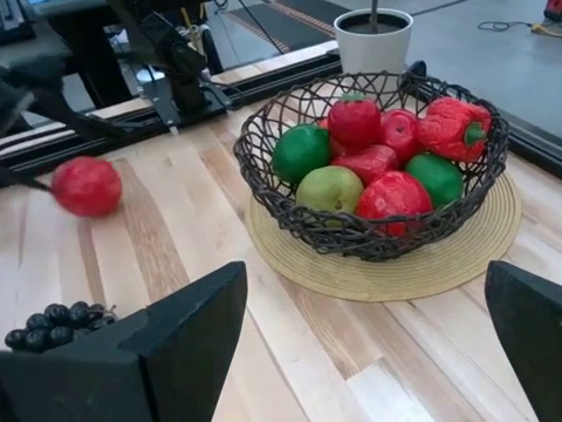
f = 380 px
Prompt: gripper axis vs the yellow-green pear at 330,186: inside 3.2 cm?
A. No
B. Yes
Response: A

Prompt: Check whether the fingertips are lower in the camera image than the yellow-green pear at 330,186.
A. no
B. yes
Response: B

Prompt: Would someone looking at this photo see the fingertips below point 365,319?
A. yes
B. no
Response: B

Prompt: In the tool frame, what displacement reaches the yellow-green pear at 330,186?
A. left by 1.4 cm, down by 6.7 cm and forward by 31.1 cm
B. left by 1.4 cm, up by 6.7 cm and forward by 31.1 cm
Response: A

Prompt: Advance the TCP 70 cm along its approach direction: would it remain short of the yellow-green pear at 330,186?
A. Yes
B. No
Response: B

